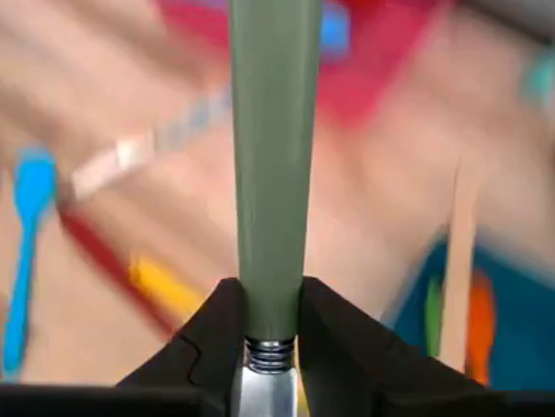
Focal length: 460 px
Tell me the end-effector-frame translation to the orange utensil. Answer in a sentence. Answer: That's 18.5cm to the right, 15.8cm down and 20.2cm forward.
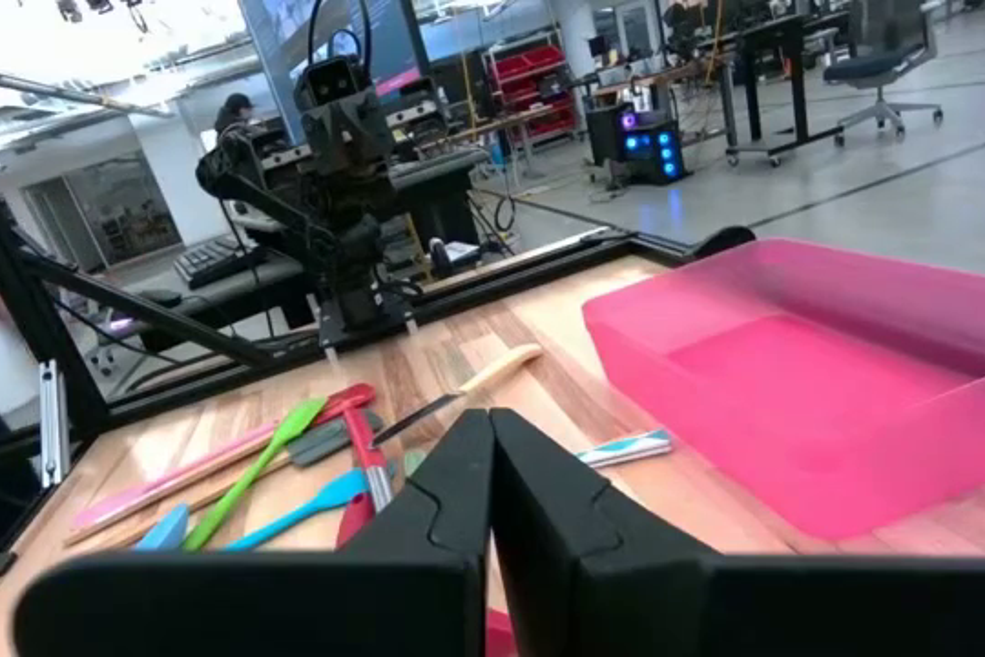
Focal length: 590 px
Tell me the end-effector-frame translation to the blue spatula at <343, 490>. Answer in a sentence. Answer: That's 8.0cm to the left, 21.5cm down and 28.1cm forward.
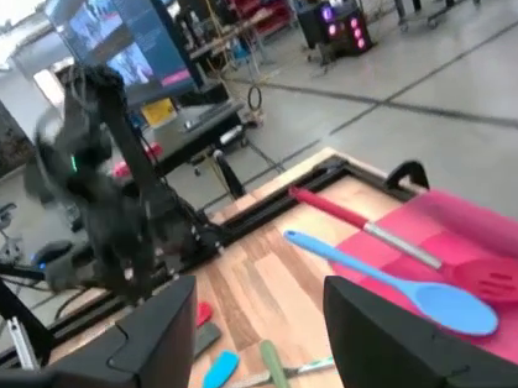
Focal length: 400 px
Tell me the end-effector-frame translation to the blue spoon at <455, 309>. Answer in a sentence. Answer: That's 24.6cm to the right, 19.0cm down and 28.5cm forward.
